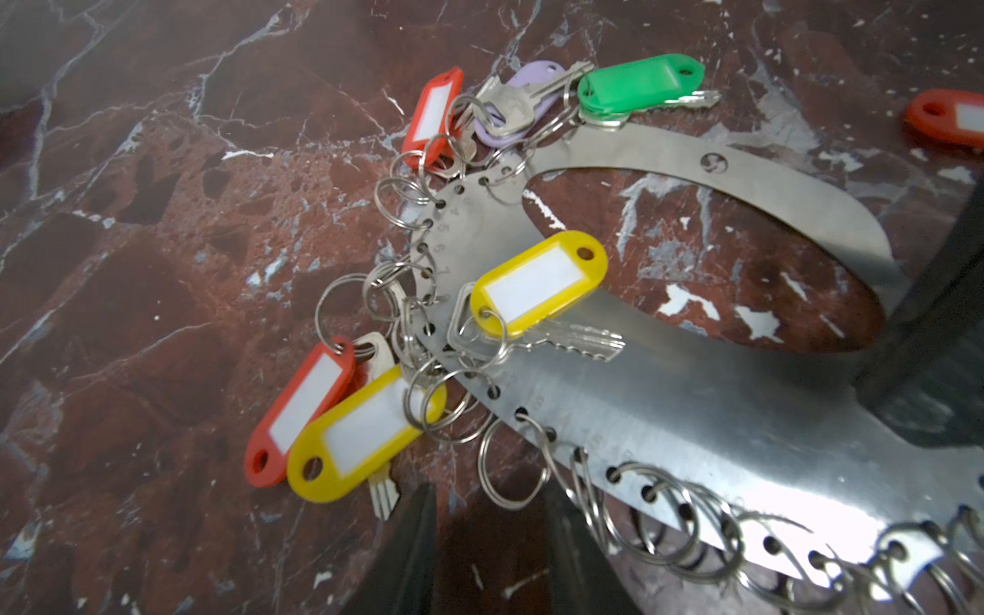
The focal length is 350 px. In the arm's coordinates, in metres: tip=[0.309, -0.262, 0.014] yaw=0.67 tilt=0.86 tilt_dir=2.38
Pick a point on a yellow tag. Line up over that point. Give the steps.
Yellow tag: at (537, 285)
Spot straight below the gripper: (490, 503)
Offset right in the picture ≈ 0.017 m
Offset up in the picture ≈ 0.059 m
Picture right, in the arm's axes = (cos(yaw), sin(yaw)) = (cos(0.67), sin(0.67)) = (0.784, 0.621)
Picture up, in the arm's axes = (-sin(yaw), cos(yaw)) = (-0.621, 0.784)
Move = offset right × picture right + offset up × picture up = 0.017 × (0.784, 0.621) + 0.059 × (-0.621, 0.784) = (-0.023, 0.057) m
Target = tip + move = (0.309, -0.262) + (-0.023, 0.057) = (0.286, -0.205) m
Length of the move = √((-0.023)² + 0.057²) = 0.061 m
Lined up already (within 0.02 m)? 0.061 ≥ 0.02, so no
